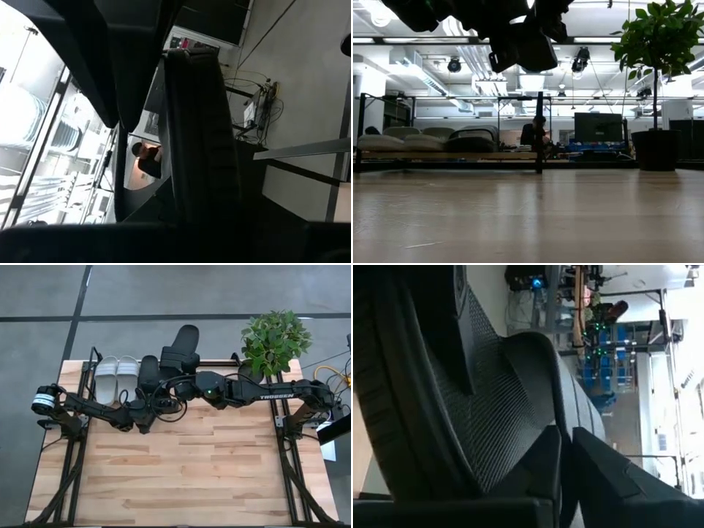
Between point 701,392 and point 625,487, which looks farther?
point 701,392

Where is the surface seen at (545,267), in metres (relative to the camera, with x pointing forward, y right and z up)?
(3.353, 0.202, 1.540)

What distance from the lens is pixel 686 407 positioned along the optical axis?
419.2 cm

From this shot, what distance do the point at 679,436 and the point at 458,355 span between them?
15.498 feet

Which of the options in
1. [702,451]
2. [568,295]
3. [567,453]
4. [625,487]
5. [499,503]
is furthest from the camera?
[702,451]

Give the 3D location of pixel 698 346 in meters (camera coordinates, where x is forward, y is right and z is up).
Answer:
(4.186, 2.596, 0.766)

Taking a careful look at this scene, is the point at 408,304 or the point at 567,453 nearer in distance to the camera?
the point at 408,304

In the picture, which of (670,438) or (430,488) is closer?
(430,488)

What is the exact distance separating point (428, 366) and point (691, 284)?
16.572ft

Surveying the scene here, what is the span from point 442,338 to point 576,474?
6.1 centimetres

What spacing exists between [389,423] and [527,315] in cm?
372.3

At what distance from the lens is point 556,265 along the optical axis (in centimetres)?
345.9

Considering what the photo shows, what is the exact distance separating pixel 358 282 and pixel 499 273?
353.2 centimetres

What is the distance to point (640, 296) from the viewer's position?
432.8 centimetres

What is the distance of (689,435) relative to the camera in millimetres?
4149

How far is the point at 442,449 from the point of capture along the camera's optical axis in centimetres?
7.4

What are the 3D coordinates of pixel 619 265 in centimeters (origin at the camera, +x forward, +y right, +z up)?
(433.1, 143.4, 205.2)

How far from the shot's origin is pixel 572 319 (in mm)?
3363

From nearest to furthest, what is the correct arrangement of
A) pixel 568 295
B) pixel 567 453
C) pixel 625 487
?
pixel 625 487
pixel 567 453
pixel 568 295

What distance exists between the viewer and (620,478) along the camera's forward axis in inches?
2.56

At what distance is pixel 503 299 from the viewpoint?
3447mm

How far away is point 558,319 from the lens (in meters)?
3.44
